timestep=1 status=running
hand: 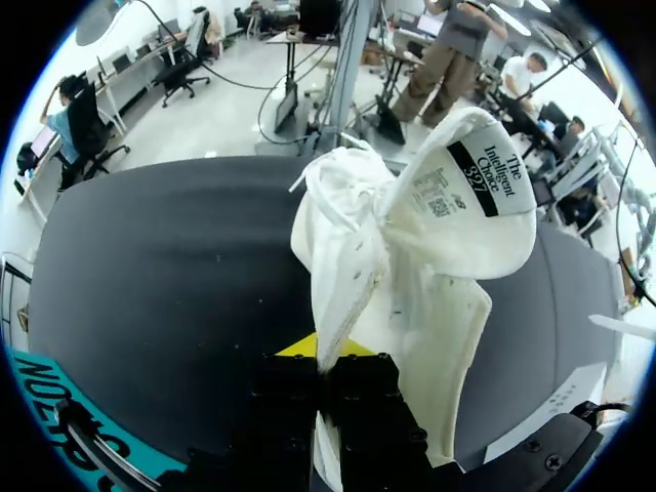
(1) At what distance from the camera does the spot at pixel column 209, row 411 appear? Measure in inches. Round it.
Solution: 6 inches
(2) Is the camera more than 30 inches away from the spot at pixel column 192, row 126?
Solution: yes
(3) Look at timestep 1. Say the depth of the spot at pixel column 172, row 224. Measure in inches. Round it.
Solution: 8 inches
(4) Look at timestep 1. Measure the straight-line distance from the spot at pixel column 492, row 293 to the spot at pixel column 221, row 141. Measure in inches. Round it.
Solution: 69 inches
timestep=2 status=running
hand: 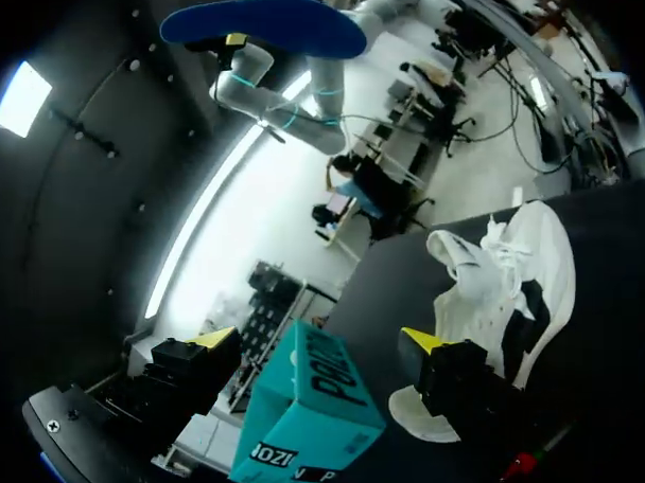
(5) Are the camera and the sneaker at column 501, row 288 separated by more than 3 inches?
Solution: yes
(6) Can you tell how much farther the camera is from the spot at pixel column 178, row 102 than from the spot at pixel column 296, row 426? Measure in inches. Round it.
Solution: 69 inches
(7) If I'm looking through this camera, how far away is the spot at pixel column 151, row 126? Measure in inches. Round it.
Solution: 71 inches
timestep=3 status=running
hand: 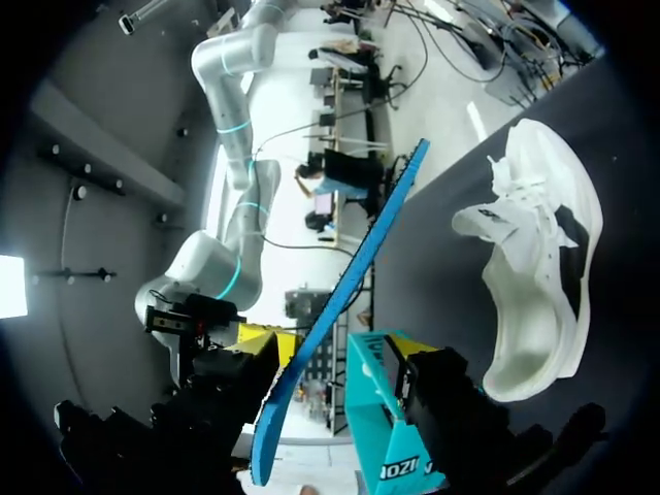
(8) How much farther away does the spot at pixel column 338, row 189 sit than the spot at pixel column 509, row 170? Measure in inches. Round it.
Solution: 81 inches
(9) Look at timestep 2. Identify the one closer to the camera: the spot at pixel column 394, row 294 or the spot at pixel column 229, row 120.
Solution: the spot at pixel column 394, row 294
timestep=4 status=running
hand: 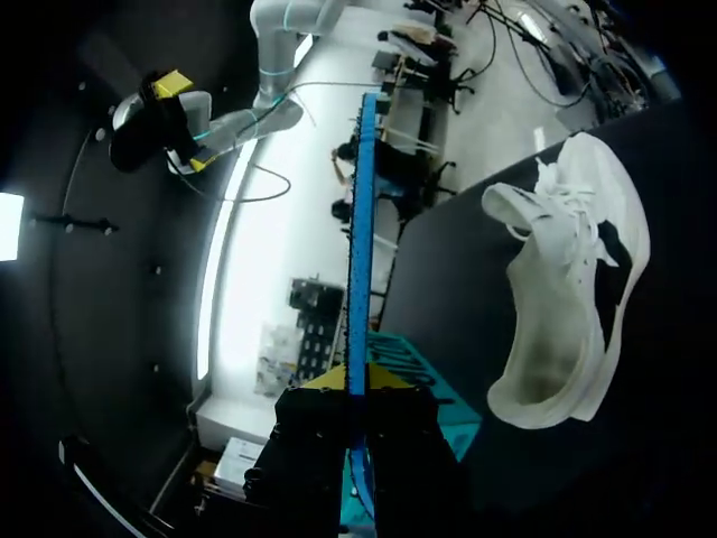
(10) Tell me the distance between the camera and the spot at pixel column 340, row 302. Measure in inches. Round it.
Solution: 110 inches
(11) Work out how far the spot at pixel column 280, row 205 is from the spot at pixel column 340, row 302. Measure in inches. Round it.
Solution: 62 inches
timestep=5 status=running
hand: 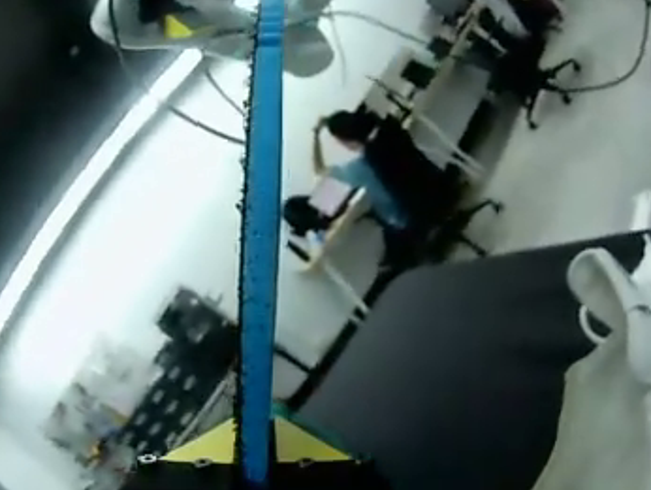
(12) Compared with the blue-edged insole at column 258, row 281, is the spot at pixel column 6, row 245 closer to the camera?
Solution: no
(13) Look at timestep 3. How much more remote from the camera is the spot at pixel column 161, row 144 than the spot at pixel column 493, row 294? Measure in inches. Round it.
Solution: 80 inches
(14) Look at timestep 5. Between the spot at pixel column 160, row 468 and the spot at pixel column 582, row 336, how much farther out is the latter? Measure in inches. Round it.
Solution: 10 inches
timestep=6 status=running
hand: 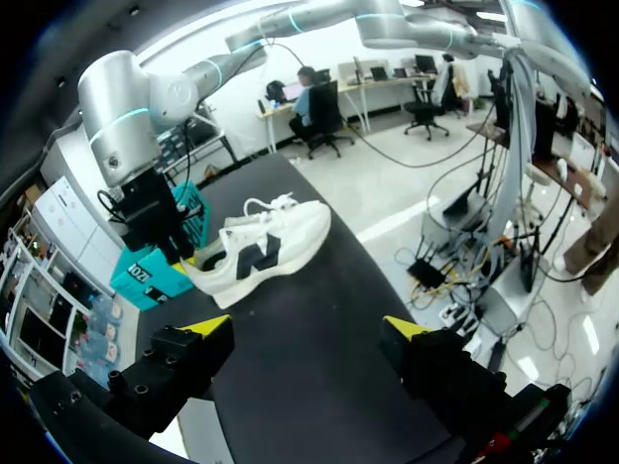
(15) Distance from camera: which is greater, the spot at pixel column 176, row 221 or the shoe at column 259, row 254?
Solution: the shoe at column 259, row 254
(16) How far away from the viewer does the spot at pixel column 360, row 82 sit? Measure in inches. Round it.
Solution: 102 inches
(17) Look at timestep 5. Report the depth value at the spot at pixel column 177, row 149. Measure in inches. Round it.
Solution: 125 inches
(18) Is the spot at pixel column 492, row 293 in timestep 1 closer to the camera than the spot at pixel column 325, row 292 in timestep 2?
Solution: yes
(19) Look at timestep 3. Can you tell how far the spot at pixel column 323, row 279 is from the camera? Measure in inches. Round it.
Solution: 125 inches
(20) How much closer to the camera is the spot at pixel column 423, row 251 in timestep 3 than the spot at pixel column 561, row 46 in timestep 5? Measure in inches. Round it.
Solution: 91 inches
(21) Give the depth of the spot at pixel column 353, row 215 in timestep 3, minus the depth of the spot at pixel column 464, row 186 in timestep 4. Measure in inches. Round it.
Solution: 54 inches
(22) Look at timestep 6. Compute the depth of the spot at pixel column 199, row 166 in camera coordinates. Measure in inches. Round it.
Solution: 115 inches
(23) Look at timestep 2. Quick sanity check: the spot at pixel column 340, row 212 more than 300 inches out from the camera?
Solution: no
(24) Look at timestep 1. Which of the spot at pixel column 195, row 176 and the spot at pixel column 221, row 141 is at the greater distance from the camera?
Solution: the spot at pixel column 221, row 141
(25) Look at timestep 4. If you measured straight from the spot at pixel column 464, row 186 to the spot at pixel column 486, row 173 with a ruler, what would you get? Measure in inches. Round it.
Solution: 14 inches
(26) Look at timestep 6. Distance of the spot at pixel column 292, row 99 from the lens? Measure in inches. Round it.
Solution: 100 inches
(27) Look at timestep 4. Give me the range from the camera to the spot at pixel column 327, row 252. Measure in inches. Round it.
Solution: 124 inches
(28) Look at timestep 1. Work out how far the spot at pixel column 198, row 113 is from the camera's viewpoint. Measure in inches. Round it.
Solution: 59 inches
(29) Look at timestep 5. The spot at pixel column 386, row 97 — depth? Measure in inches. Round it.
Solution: 132 inches
